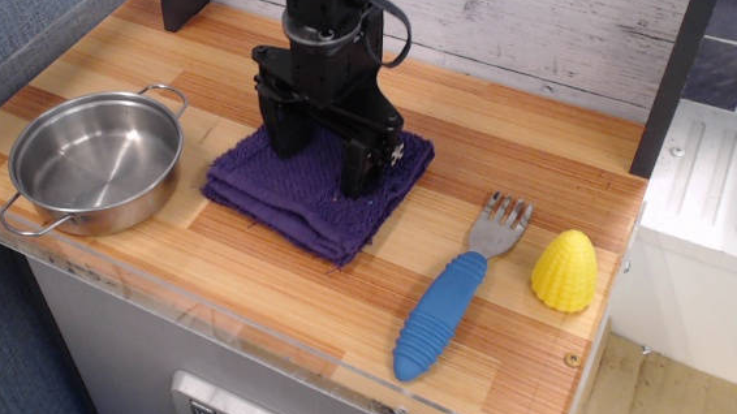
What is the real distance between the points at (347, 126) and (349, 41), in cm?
5.9
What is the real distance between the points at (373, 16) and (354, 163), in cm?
7.9
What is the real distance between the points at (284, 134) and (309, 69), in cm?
7.0
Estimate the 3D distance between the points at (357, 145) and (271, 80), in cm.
6.9
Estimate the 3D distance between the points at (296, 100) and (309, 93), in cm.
2.7
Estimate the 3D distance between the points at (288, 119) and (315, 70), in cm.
6.8
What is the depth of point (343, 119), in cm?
43.8
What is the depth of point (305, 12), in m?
0.385
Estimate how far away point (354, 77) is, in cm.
42.3
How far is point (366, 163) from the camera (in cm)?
42.6
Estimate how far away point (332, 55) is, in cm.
39.5
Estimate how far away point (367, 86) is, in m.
0.429
